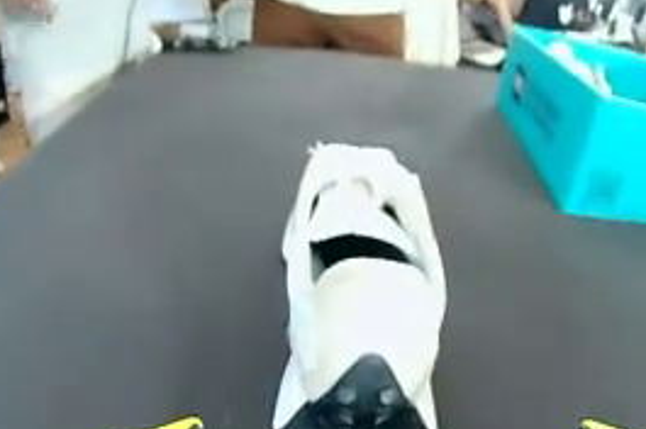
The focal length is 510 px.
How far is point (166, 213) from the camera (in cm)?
44.7
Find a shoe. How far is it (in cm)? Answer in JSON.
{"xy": [354, 386], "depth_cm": 22.8}
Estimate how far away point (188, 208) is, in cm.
46.1
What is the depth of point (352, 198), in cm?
29.8
